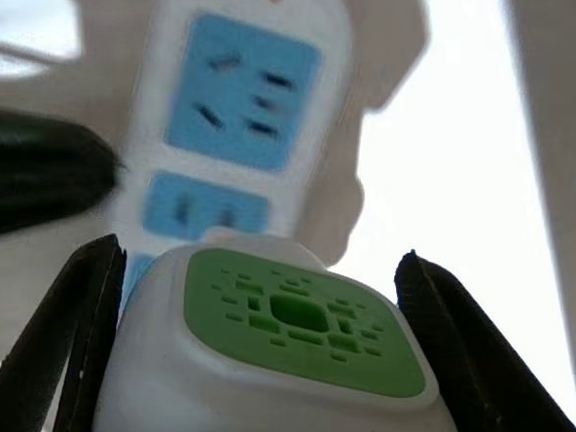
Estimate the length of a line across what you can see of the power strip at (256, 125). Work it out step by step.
Real size ~ 5.8 cm
Edge pixels: (135, 100), (323, 140)
Apparent size = sqrt((323 - 135)**2 + (140 - 100)**2) = 192 px
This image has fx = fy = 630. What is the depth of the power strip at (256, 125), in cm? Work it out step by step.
Distance from the camera = focal length * real size / apparent size = 630 * 5.8 / 192 = 19.0 cm
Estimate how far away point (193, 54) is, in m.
0.182
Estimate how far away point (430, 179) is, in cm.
19.6
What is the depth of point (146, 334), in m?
0.082
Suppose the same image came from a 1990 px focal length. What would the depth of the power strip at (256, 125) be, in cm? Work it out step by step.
Distance from the camera = focal length * real size / apparent size = 1990 * 5.8 / 192 = 60.1 cm
